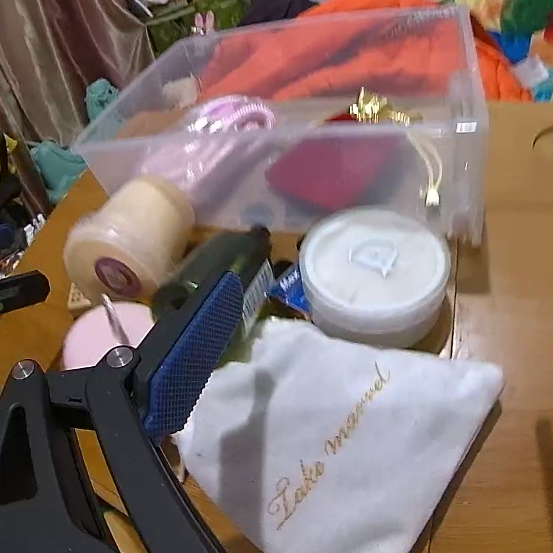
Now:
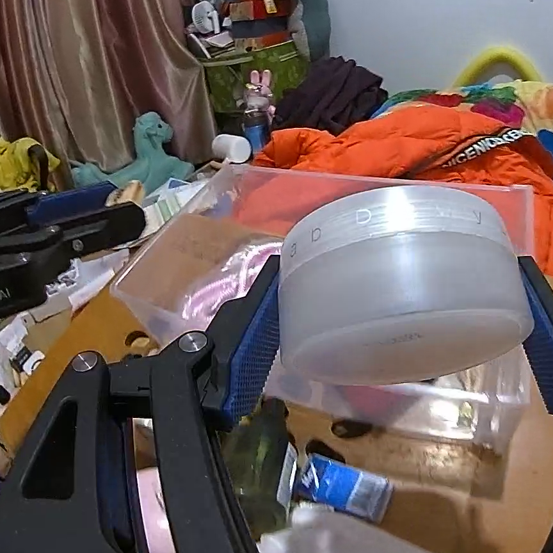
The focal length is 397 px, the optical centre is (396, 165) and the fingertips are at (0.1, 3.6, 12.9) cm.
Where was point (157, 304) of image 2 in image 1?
[125, 141]
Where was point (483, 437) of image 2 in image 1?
[456, 223]
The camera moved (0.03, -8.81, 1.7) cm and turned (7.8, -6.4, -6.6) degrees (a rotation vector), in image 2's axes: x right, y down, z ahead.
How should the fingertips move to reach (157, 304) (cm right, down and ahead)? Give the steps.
Match in image 1: (125, 141)
Lens distortion: too large to triangulate
Depth by eye ≈ 23.6 cm
Right of the camera ≈ -17.3 cm
Down from the camera ≈ 10.1 cm
From the fingertips = (right, down, depth) - fingertips = (-17.3, 10.1, 23.6) - (0.1, 3.6, 12.9) = (-17.4, 6.5, 10.7) cm
Between the fingers? no
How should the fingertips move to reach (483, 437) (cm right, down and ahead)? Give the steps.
Match in image 1: (456, 223)
Lens distortion: too large to triangulate
Depth by eye ≈ 17.0 cm
Right of the camera ≈ 4.6 cm
Down from the camera ≈ 14.4 cm
From the fingertips = (right, down, depth) - fingertips = (4.6, 14.4, 17.0) - (0.1, 3.6, 12.9) = (4.5, 10.8, 4.1) cm
Between the fingers? no
